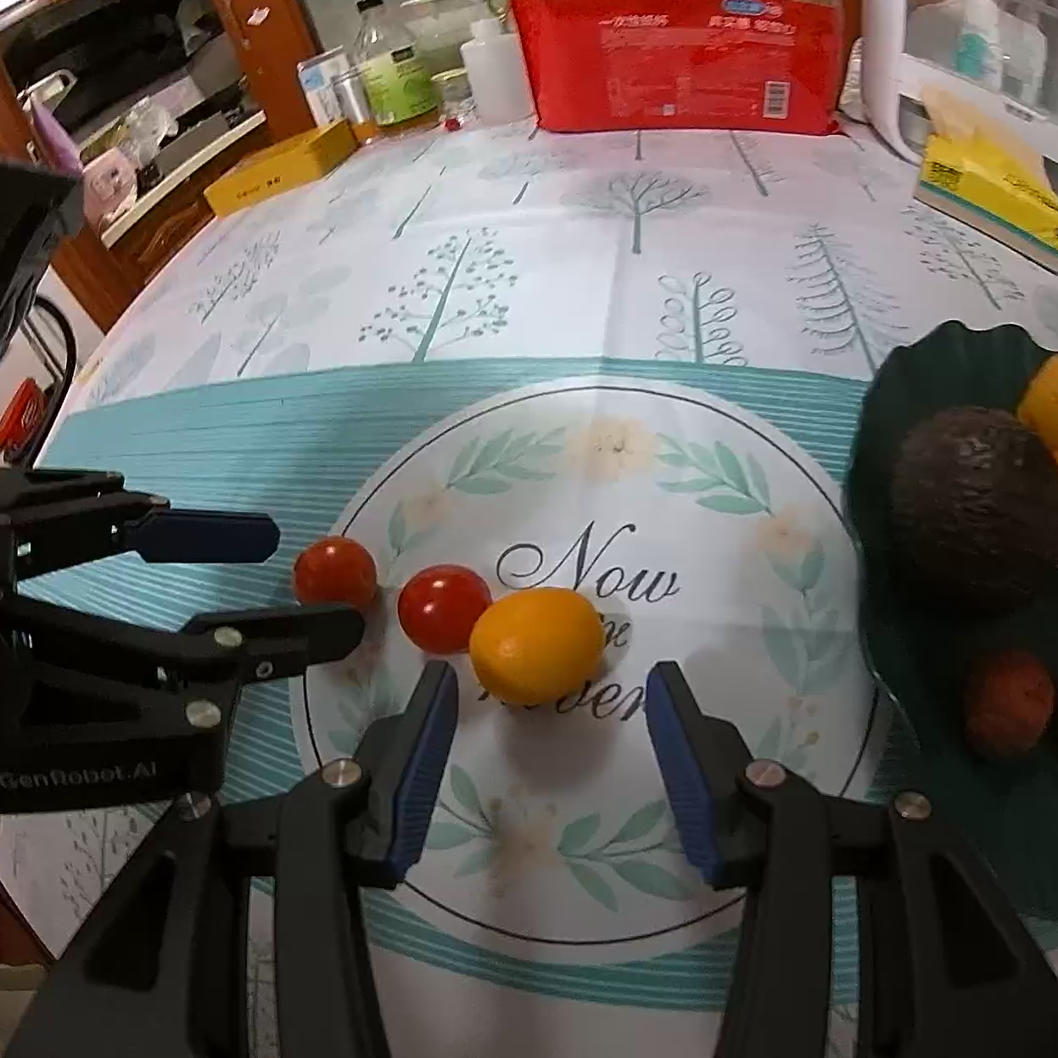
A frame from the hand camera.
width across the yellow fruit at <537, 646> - 4 centimeters.
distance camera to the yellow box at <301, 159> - 41 centimeters.
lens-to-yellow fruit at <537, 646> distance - 13 centimeters.
